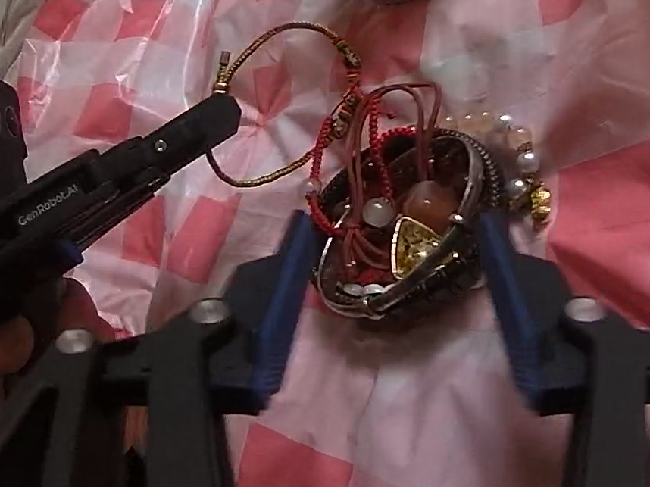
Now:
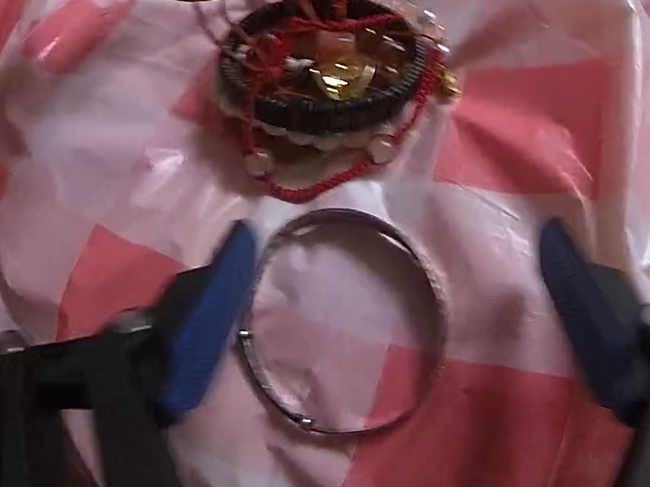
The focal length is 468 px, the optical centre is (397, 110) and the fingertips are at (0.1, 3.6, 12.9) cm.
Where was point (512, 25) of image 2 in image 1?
[590, 89]
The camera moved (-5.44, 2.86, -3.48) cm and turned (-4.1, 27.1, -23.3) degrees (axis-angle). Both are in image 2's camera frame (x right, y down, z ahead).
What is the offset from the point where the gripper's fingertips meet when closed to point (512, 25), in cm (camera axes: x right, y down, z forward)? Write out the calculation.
Match in image 1: (590, 89)
Lens distortion: small
With the camera's turn undone = (590, 89) rotated by (4.1, -27.1, 23.3) degrees = (364, 88)
Disparity in x = 364 − 512 = -148 px
Pixels from centre = 364 − 397 = -33 px
Depth = (focal length × move right − pixels from centre × move ahead) ÷ disparity = (468 × (-5.44) − (-33) × (-3.48)) ÷ (-148) = (-2545.92 − 114.84) ÷ (-148) = -2660.76 ÷ (-148) = 18.0 cm
Right of the camera ≈ 4.6 cm
Down from the camera ≈ -3.4 cm
Offset = (right, down, depth) − fingertips = (4.6, -3.4, 18.0) − (0.1, 3.6, 12.9) = (4.5, -7.0, 5.1) cm
Is that point where the fingertips would close? no
